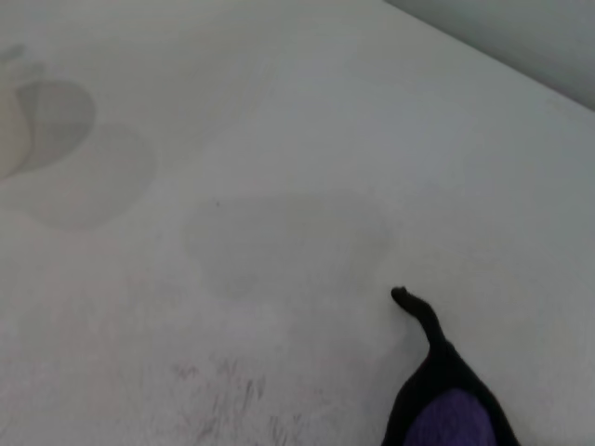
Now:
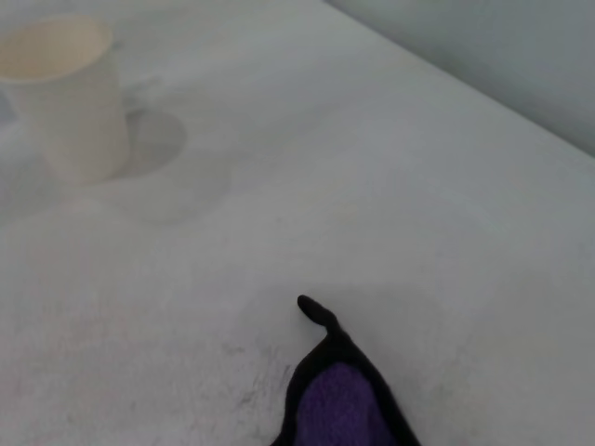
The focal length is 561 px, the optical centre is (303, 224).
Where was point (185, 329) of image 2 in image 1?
[126, 353]
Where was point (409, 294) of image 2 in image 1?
[373, 278]
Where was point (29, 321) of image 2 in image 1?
out of view
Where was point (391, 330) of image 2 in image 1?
[358, 323]
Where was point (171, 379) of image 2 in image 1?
[118, 417]
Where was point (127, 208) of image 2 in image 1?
[37, 210]
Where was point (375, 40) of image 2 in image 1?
out of view
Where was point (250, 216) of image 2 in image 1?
[185, 204]
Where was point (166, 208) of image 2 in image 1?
[84, 205]
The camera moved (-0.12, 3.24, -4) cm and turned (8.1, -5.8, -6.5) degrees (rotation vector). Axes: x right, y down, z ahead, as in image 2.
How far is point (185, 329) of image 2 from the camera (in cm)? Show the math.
In image 1: (126, 353)
Lens distortion: small
With the camera's turn undone = (126, 353) rotated by (-8.1, 5.8, 6.5) degrees = (163, 416)
Shift in y = 416 − 329 = 87 px
Pixels from centre = 416 − 224 = 192 px
Depth = (focal length × move down − pixels from centre × move ahead) ÷ shift = (561 × 3.24 − 192 × (-4)) ÷ 87 = (1817.64 − (-768)) ÷ 87 = 2585.64 ÷ 87 = 29.7 cm
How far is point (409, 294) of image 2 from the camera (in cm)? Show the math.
In image 1: (373, 278)
Lens distortion: small
With the camera's turn undone = (373, 278) rotated by (-8.1, 5.8, 6.5) degrees = (423, 373)
Shift in y = 373 − 294 = 79 px
Pixels from centre = 373 − 224 = 149 px
Depth = (focal length × move down − pixels from centre × move ahead) ÷ shift = (561 × 3.24 − 149 × (-4)) ÷ 79 = (1817.64 − (-596)) ÷ 79 = 2413.64 ÷ 79 = 30.6 cm
